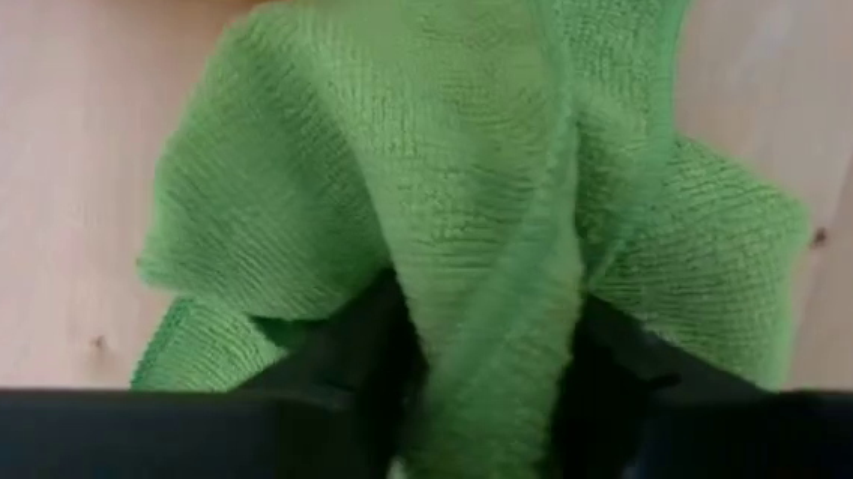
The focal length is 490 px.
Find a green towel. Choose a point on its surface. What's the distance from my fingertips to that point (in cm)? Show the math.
Where the fingertips would meet: pixel (468, 299), depth ≈ 11.0 cm
Green towel: pixel (427, 132), depth ≈ 8.0 cm
Ahead = object depth - fingertip depth = 8.0 - 11.0 = -3.0 cm
Right of the fingertips ≈ -0.9 cm
Down from the fingertips ≈ -3.2 cm
Straight-line distance = √(ahead² + right² + down²) = √((-3.0)² + (-0.9)² + (-3.2)²) = 4.5 cm
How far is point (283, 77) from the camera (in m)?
0.087
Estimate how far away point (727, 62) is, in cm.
11.0
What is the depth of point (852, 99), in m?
0.107
